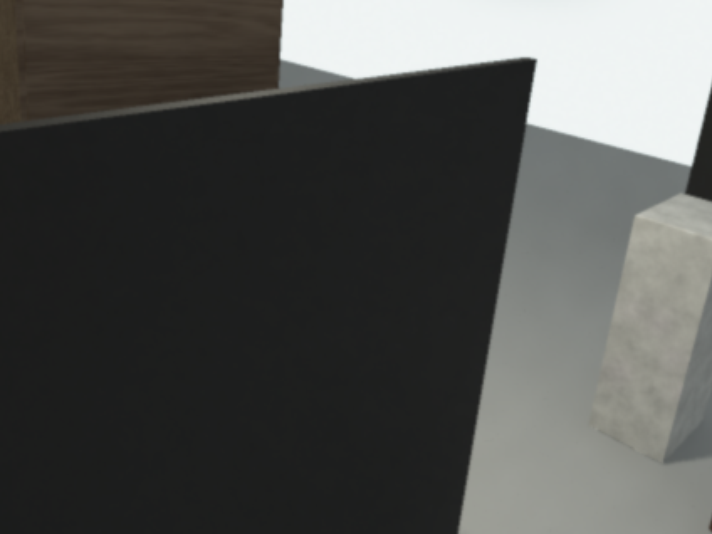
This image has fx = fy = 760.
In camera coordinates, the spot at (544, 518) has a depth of 74.7 in.
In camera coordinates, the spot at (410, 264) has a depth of 43.8 in.
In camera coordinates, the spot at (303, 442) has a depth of 42.1 in.
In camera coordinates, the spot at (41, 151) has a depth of 24.6 in.
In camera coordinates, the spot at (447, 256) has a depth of 46.6 in.
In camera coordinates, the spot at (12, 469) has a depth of 28.6 in.
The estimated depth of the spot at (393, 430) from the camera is 49.0 in.
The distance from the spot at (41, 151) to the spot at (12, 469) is 12.2 in.
